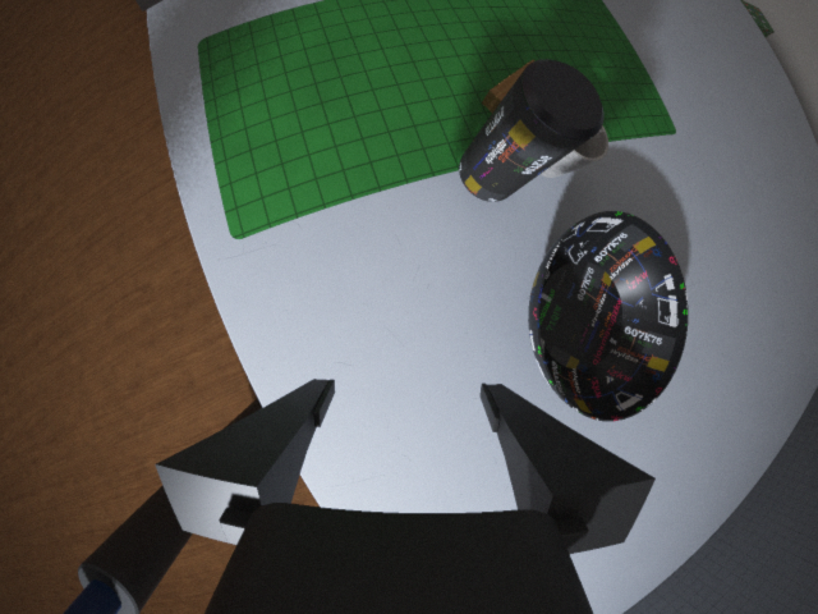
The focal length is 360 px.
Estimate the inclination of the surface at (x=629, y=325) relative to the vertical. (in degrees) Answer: 42
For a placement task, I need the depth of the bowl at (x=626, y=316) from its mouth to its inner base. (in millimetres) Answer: 59
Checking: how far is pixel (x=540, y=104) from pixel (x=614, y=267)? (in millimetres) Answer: 196
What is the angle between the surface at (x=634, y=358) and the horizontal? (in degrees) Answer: 55
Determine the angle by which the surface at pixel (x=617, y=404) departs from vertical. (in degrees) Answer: 19
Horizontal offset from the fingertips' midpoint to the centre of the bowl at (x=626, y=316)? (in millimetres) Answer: 175
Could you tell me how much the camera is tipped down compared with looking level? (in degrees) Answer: 82
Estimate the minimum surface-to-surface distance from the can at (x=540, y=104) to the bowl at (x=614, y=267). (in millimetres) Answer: 43
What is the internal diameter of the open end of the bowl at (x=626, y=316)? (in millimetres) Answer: 157
